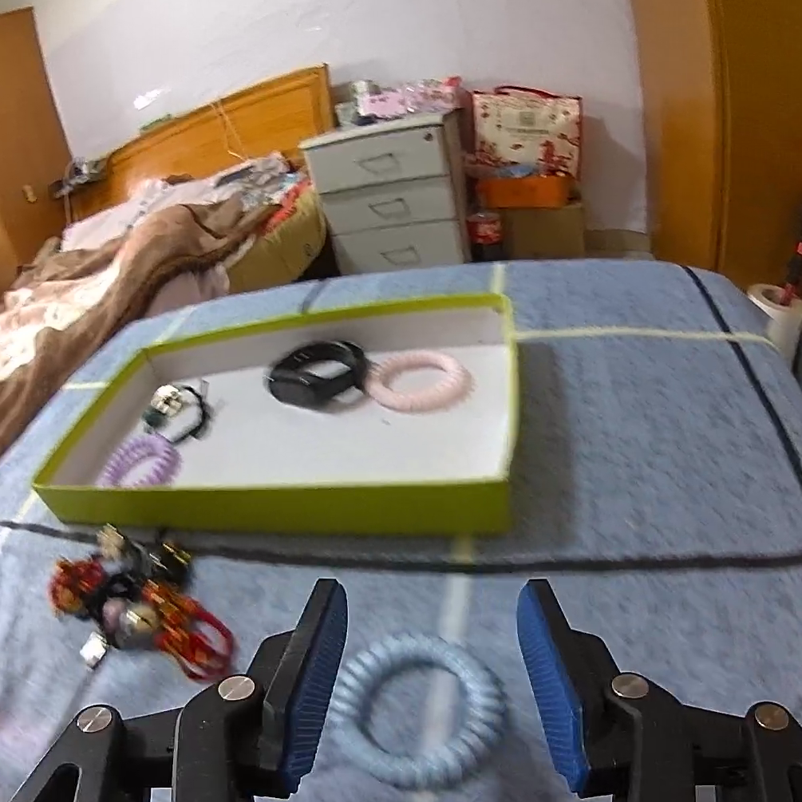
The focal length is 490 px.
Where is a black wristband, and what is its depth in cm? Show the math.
Position in the image: (292, 382)
Edges: (272, 395), (363, 352)
Size in the image = √((363 − 272)² + (395 − 352)²) = 101 px
Physical size ≈ 5.9 cm
Depth = focal length × physical size ÷ size in the image = 490 × 5.9 ÷ 101 = 28.6 cm
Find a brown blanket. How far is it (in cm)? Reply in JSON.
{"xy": [48, 343], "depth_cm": 64.5}
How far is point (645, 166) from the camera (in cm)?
133.8
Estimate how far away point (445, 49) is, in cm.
119.0
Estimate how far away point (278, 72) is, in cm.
130.3
